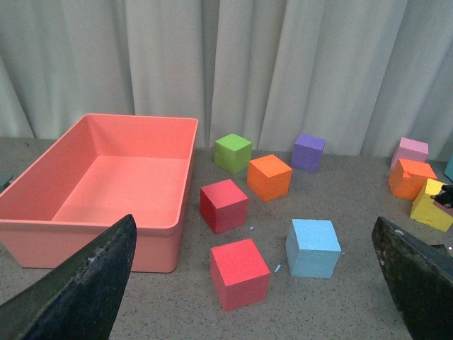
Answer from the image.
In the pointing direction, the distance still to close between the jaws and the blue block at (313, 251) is 20.2 cm.
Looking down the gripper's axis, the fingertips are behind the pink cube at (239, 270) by 16.6 cm.
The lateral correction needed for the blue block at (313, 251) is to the right.
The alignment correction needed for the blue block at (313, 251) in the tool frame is 11.0 cm right and 21.7 cm down.
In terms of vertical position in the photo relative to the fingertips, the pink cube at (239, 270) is further down.
